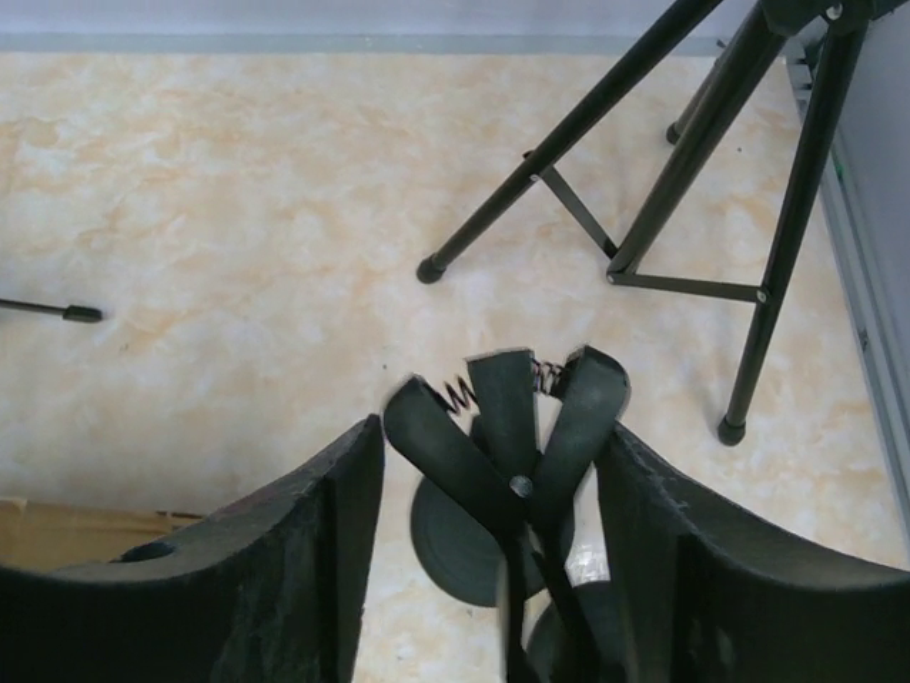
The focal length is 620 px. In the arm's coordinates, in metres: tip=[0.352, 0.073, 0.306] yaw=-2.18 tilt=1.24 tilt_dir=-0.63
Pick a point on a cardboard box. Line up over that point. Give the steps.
Cardboard box: pixel (23, 533)
Where the gripper would land: (489, 429)
Error right in the picture ~ -0.173 m
Error up in the picture ~ -0.018 m
Picture right, in the arm's axes = (cos(yaw), sin(yaw)) = (cos(-2.18), sin(-2.18)) = (-0.572, -0.820)
Picture up, in the arm's axes = (-sin(yaw), cos(yaw)) = (0.820, -0.572)
Move = error right * picture right + error up * picture up = -0.173 * (-0.572, -0.820) + (-0.018) * (0.820, -0.572) = (0.084, 0.152) m
New position = tip + move = (0.352, 0.073) + (0.084, 0.152) = (0.436, 0.225) m
Distance to move = sqrt(0.084**2 + 0.152**2) = 0.174 m
Lined up to begin with (within 0.02 m)? 0.174 >= 0.02, so no
